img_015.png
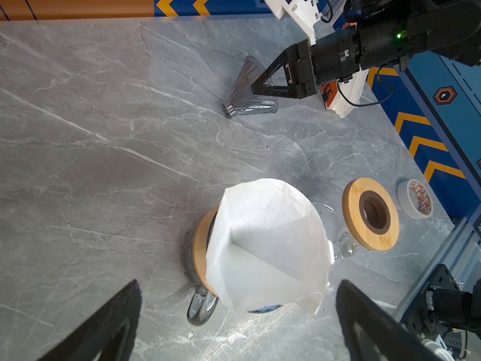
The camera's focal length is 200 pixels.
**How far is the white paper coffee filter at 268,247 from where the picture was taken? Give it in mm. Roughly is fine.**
211 mm

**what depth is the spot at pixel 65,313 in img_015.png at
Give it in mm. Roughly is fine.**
241 mm

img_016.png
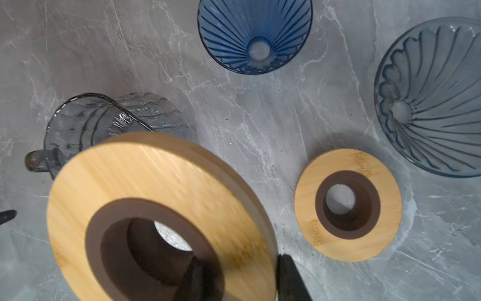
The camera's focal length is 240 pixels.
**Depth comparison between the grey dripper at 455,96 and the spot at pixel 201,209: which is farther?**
the grey dripper at 455,96

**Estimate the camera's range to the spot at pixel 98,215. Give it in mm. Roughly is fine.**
97 mm

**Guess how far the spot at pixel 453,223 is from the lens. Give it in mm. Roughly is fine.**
243 mm

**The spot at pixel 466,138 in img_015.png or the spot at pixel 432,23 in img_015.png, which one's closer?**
the spot at pixel 432,23 in img_015.png

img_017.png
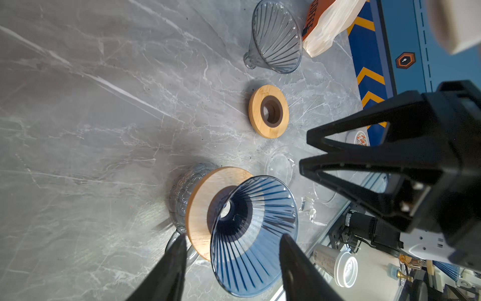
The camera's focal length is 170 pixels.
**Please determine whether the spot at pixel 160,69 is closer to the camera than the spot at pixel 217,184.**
no

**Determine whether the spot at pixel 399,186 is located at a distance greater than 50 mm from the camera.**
yes

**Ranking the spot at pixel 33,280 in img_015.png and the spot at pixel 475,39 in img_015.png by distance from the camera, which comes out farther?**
the spot at pixel 33,280 in img_015.png

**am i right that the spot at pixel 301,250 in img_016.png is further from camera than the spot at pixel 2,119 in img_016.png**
no

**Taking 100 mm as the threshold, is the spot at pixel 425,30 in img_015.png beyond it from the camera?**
yes

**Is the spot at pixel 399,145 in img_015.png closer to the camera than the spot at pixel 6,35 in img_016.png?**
no

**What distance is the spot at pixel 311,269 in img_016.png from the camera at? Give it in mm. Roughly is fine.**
263 mm

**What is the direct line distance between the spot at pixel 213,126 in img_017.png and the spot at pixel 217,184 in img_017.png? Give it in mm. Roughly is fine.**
138 mm

